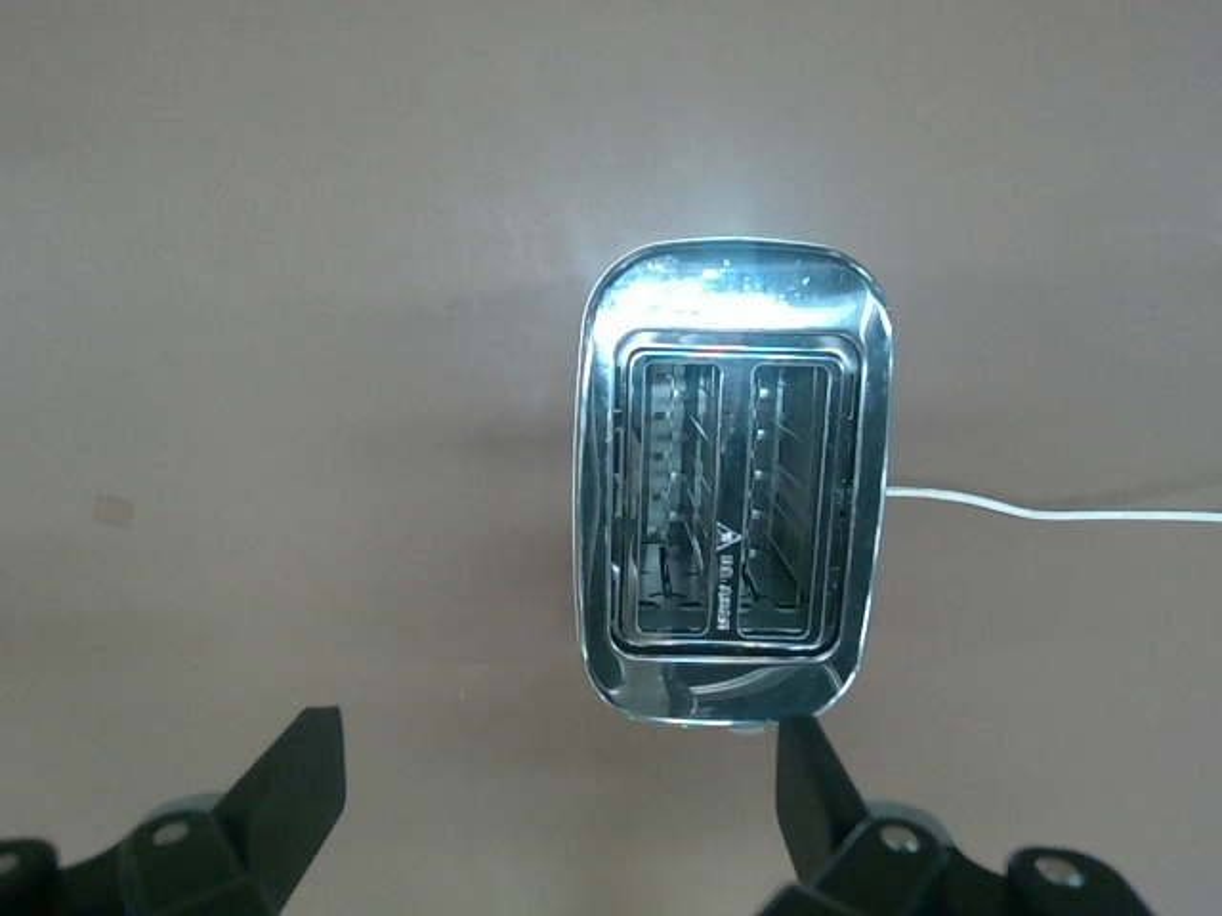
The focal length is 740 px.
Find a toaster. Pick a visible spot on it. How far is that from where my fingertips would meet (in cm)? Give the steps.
Where the fingertips would meet: at (567, 729), depth ~ 16.4 cm
Toaster: at (736, 479), depth ~ 36.6 cm
Forward = object depth - fingertip depth = 36.6 - 16.4 = 20.2 cm
Right of the fingertips ~ 7.0 cm
Down from the fingertips ~ -5.0 cm
Distance = sqrt(forward**2 + right**2 + down**2) = sqrt(20.2**2 + 7.0**2 + (-5.0)**2) = 22.0 cm
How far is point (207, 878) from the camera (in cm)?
10.0
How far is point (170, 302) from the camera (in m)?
0.535
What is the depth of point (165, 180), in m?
0.520
